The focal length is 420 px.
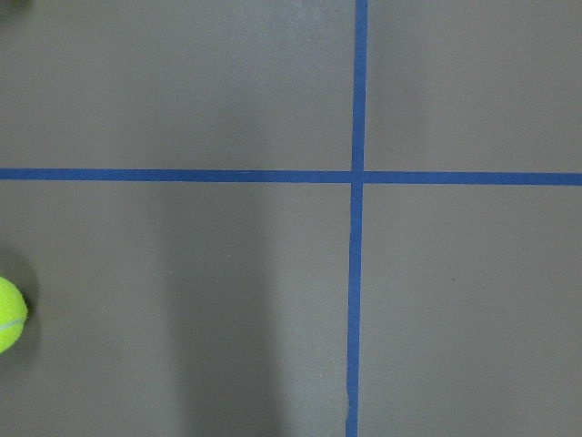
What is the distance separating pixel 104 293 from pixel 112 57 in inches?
7.98

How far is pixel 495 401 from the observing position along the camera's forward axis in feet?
1.166

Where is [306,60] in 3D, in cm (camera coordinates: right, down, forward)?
(1.3, -13.0, 34.9)

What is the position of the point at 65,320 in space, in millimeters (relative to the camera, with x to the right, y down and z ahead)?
(-199, 92, 369)

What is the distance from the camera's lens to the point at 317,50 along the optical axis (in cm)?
34.8

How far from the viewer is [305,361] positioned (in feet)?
1.186

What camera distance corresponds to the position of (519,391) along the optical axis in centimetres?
35.4

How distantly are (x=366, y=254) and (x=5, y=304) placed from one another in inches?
11.51

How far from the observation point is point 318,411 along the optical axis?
0.363 metres

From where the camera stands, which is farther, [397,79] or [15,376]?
[15,376]

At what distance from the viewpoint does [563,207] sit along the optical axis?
0.345 metres

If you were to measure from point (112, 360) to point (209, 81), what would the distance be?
0.256m

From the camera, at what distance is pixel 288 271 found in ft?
1.175

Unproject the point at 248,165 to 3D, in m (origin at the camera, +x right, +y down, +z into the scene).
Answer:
(-0.036, -0.044, 0.355)

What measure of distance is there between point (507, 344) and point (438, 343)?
0.189 feet

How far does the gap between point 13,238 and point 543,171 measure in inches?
17.94

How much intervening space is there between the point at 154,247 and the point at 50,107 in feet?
0.490

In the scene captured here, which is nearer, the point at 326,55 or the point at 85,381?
the point at 326,55

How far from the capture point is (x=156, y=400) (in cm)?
36.9

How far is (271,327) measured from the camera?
36.1cm
